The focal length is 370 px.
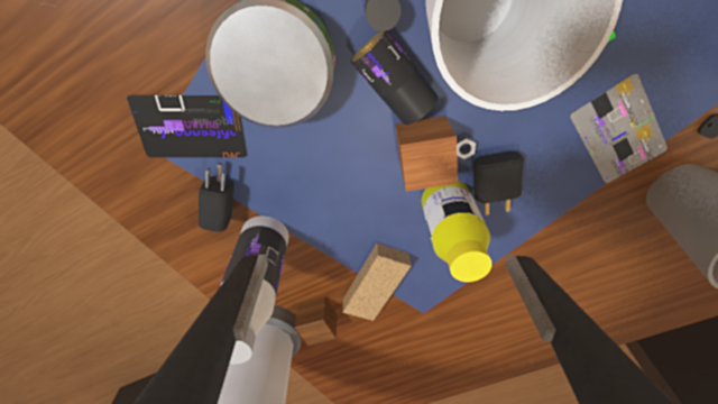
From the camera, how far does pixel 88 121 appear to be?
0.306 metres

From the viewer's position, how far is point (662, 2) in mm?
262

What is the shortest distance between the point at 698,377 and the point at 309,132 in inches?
68.29

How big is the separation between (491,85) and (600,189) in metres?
0.208

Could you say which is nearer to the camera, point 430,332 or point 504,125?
point 504,125

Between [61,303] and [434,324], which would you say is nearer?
[434,324]

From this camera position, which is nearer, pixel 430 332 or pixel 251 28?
pixel 251 28

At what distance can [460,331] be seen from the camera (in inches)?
18.34

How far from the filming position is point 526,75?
8.51 inches

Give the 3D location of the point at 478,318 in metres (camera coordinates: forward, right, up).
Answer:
(0.452, 0.144, -0.140)

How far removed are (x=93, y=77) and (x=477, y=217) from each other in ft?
1.033

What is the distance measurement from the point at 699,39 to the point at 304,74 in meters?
0.291

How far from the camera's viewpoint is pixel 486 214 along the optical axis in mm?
363

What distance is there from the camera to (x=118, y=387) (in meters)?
2.075

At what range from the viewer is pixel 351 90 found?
0.293 meters

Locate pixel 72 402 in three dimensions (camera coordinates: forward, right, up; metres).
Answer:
(2.151, -1.644, -1.149)

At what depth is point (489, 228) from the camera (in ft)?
1.223
